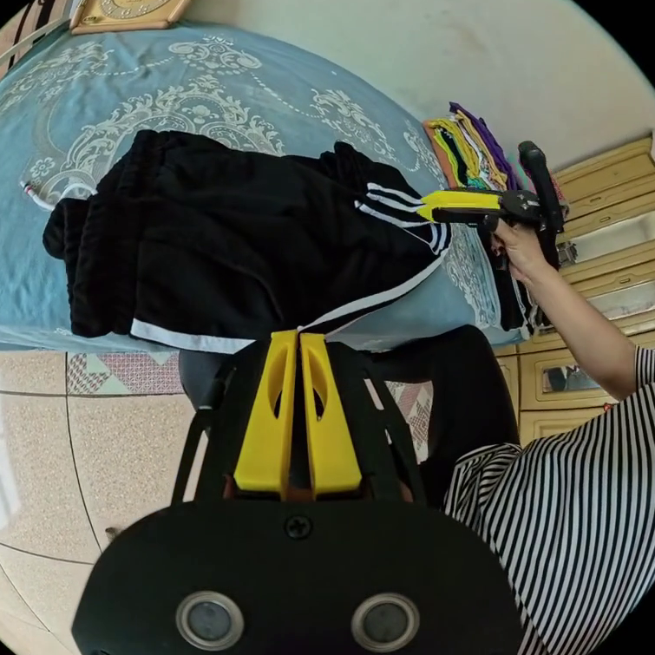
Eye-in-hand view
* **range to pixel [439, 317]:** 52 centimetres
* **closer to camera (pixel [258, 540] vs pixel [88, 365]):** pixel [258, 540]
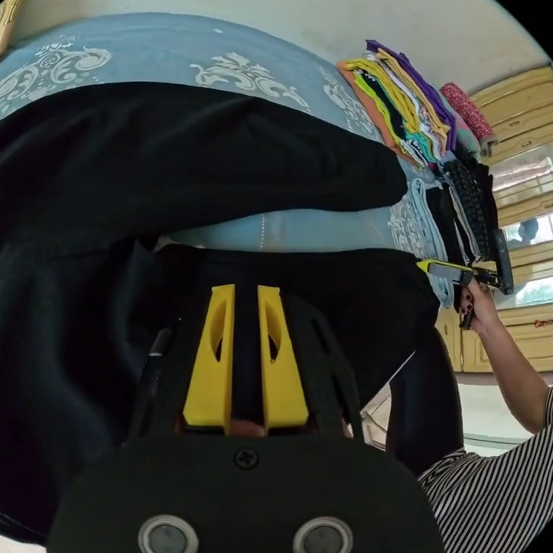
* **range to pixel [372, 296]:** 32 centimetres
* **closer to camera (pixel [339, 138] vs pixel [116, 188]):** pixel [116, 188]
